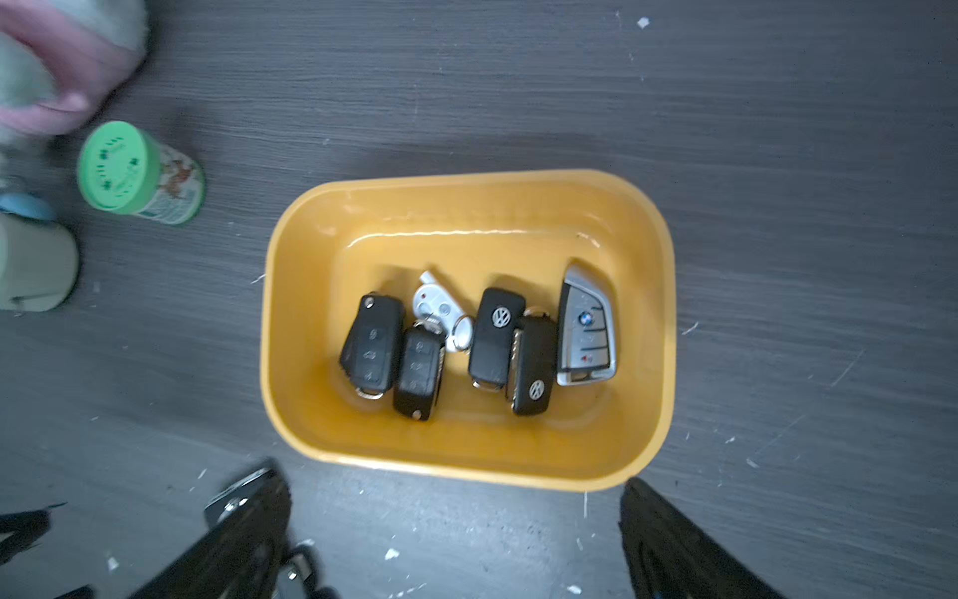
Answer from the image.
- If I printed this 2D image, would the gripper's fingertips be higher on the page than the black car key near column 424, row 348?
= no
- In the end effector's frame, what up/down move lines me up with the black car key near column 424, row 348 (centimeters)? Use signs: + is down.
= 4.7
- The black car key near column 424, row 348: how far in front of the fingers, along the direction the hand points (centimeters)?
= 13.8
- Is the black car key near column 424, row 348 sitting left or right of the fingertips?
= left
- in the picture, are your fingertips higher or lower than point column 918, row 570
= higher
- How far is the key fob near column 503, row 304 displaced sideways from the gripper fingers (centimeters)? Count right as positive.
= 2.5
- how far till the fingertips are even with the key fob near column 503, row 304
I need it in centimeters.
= 14.8
